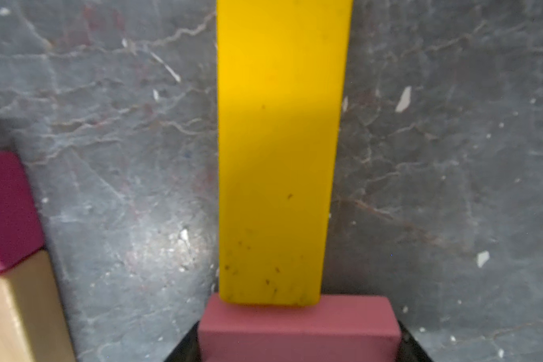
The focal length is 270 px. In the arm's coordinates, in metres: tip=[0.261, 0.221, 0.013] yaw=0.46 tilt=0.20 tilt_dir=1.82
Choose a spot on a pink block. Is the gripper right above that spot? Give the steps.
Pink block: at (299, 354)
Spot straight below the gripper: (306, 332)
Gap right in the picture ≈ -0.003 m
Gap up in the picture ≈ 0.006 m, after correcting for the viewing angle (in raw pixels, the point is below the landing spot)
Picture right, in the arm's axes = (cos(yaw), sin(yaw)) = (cos(0.46), sin(0.46)) = (0.896, 0.444)
Picture up, in the arm's axes = (-sin(yaw), cos(yaw)) = (-0.444, 0.896)
Move = gap right × picture right + gap up × picture up = -0.003 × (0.896, 0.444) + 0.006 × (-0.444, 0.896) = (-0.005, 0.004) m
Goal = tip + move = (0.261, 0.221) + (-0.005, 0.004) = (0.256, 0.225) m
Length of the move = √((-0.005)² + 0.004²) = 0.006 m
Lined up (within 0.02 m)? 0.006 < 0.02, so yes
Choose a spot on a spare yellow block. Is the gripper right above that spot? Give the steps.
Spare yellow block: at (277, 126)
Spot straight below the gripper: (306, 332)
Gap right in the picture ≈ -0.007 m
Gap up in the picture ≈ 0.068 m
Picture right, in the arm's axes = (cos(yaw), sin(yaw)) = (cos(0.46), sin(0.46)) = (0.896, 0.444)
Picture up, in the arm's axes = (-sin(yaw), cos(yaw)) = (-0.444, 0.896)
Move = gap right × picture right + gap up × picture up = -0.007 × (0.896, 0.444) + 0.068 × (-0.444, 0.896) = (-0.036, 0.058) m
Goal = tip + move = (0.261, 0.221) + (-0.036, 0.058) = (0.225, 0.279) m
Length of the move = √((-0.036)² + 0.058²) = 0.068 m
Lined up (within 0.02 m)? 0.068 ≥ 0.02, so no
